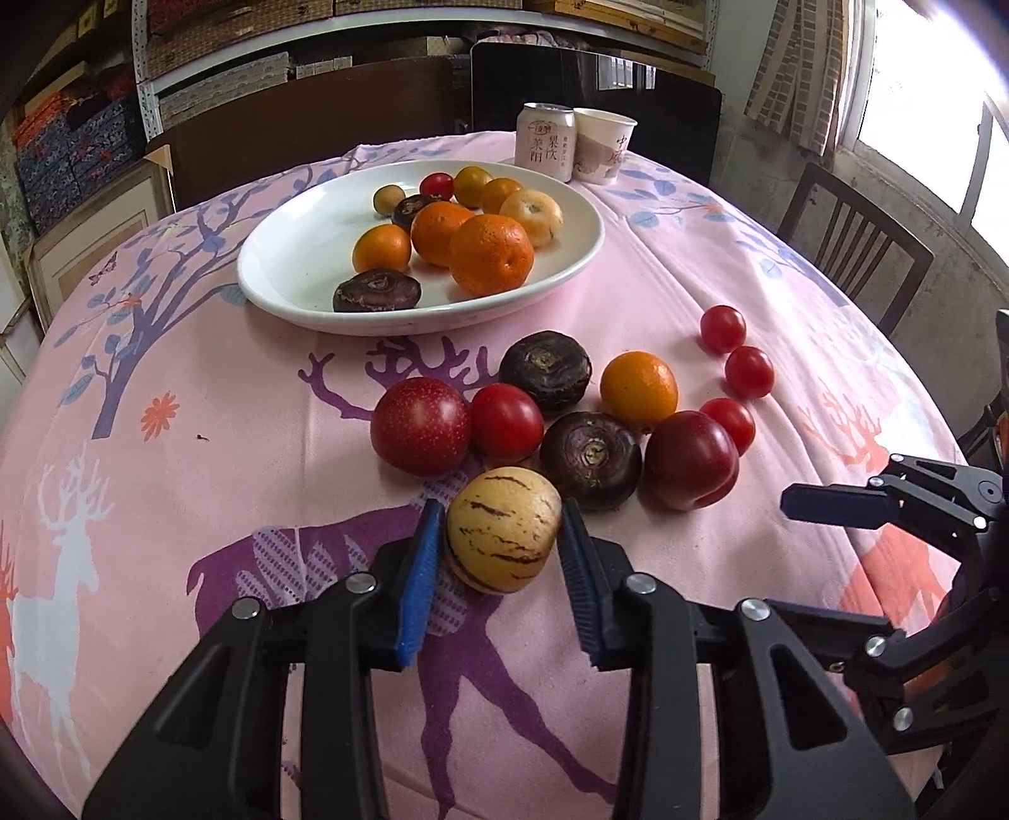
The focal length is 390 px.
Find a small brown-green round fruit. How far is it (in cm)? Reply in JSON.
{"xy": [502, 522], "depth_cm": 10.5}
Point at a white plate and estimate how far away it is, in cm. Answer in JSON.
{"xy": [296, 257], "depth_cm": 24.0}
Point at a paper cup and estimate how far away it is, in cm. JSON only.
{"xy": [604, 135], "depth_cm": 32.2}
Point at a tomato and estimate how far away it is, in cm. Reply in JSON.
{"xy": [748, 366], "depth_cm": 17.9}
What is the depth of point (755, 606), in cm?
6.4
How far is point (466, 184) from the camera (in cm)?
27.3
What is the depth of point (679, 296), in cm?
24.7
